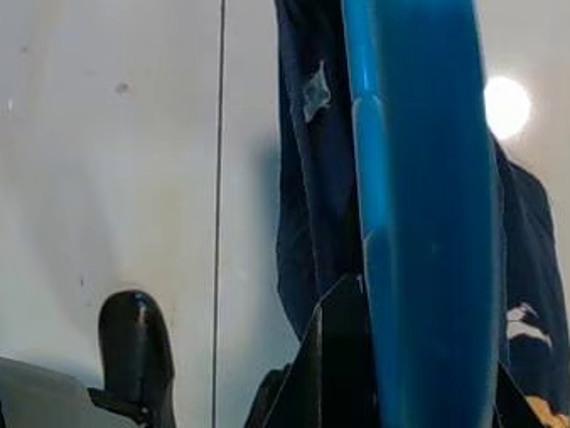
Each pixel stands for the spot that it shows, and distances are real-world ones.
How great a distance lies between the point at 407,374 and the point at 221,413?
662 mm

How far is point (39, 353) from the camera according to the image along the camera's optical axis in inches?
28.42

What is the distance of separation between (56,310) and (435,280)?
0.710 meters

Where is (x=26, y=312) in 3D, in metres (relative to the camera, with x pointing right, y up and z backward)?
(-0.269, -0.102, -0.723)

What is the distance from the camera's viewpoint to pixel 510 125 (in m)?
0.638

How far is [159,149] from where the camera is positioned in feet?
2.249

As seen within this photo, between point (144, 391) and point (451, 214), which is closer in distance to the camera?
point (451, 214)

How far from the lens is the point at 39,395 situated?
473 mm

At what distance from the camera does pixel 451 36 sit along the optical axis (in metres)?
0.060

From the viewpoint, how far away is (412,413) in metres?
0.062

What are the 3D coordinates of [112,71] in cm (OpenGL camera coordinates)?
(-17.5, 14.6, -69.6)

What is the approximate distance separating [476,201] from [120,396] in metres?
0.671

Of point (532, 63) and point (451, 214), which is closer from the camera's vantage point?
point (451, 214)

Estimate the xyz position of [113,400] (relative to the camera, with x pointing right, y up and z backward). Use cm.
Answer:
(-14.8, -16.1, -59.8)

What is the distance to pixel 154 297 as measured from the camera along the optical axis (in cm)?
70.3

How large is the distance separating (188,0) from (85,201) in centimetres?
23.0

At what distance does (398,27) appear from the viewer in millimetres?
61

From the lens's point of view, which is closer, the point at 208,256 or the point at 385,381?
the point at 385,381

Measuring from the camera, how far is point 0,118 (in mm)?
719

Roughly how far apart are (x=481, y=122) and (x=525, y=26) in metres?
0.637

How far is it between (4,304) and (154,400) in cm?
19.3
